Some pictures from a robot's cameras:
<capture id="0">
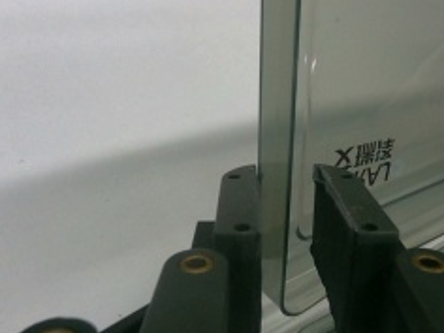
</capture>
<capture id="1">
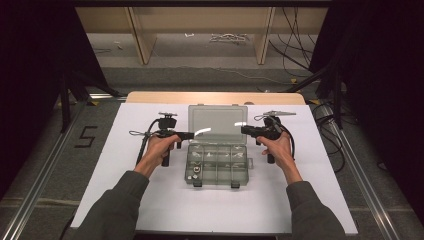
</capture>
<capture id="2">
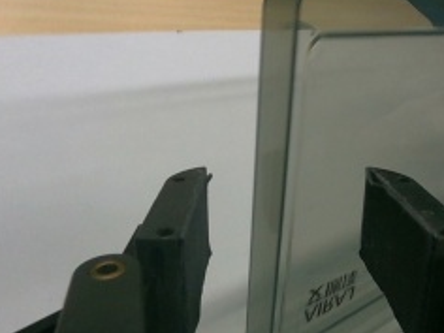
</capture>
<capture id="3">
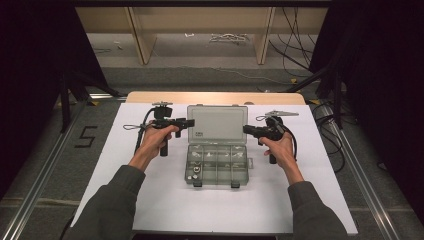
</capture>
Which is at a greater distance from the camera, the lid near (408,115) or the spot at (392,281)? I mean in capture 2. The lid near (408,115)
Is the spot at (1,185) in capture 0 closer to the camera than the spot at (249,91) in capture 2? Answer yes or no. Yes
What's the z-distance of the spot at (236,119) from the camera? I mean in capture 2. 26.1 centimetres
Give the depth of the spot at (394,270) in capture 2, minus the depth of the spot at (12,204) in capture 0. -4.2 centimetres
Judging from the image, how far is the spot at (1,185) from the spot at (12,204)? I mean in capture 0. 0.7 centimetres
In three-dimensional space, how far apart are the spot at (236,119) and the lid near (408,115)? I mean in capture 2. 13.2 centimetres
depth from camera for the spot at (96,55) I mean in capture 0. 15.8 centimetres
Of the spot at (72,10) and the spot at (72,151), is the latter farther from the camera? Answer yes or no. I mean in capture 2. No
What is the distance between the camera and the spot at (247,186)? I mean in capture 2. 23.3 centimetres
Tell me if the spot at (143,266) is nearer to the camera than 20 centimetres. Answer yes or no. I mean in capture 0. Yes
